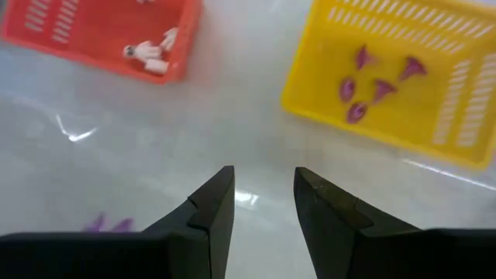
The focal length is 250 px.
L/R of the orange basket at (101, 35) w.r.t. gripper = left
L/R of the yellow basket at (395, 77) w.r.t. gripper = right
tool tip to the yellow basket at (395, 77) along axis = 5.7 inches
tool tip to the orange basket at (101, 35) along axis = 7.3 inches
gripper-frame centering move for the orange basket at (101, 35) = left by 6.3 inches, up by 2.5 inches
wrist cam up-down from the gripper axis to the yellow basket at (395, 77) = up by 1.0 inches
